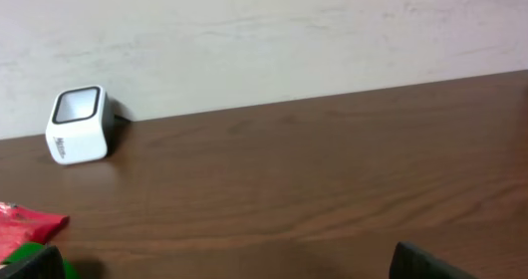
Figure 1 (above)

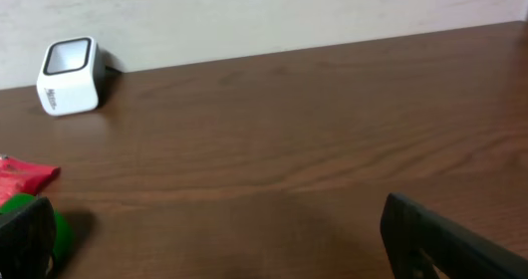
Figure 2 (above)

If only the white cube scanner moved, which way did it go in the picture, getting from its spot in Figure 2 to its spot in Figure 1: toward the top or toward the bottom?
toward the bottom
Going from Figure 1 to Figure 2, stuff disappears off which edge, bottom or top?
top
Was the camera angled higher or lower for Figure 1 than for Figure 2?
higher
